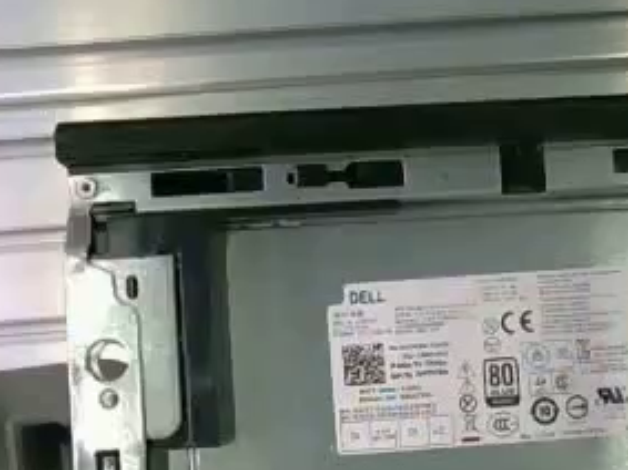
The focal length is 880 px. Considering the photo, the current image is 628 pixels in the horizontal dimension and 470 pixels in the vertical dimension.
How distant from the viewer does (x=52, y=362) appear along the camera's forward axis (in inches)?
14.81

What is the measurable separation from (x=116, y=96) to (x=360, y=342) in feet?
0.726

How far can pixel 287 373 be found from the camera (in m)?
0.217

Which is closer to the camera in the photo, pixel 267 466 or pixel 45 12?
pixel 267 466

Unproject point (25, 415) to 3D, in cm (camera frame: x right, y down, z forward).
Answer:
(-12.1, 7.6, 36.7)

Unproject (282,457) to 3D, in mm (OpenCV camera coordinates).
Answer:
(-8, 55, 213)

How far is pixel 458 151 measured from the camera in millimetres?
216

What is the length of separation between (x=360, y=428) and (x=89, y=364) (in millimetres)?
67

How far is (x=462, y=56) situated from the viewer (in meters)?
0.400

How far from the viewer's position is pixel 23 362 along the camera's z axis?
37.6 cm

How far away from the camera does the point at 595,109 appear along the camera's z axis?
0.709 ft

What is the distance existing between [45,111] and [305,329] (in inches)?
8.84

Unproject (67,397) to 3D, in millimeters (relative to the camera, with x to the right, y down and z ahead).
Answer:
(-104, 69, 368)

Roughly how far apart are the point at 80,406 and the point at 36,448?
149 millimetres

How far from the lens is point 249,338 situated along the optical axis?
218 mm

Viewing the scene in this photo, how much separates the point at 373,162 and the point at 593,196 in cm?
5.6

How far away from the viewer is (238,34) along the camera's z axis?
15.81 inches

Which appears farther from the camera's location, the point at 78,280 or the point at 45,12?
the point at 45,12

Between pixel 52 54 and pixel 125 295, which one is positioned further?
pixel 52 54

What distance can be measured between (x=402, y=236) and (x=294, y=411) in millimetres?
51

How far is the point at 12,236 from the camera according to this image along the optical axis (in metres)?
0.386
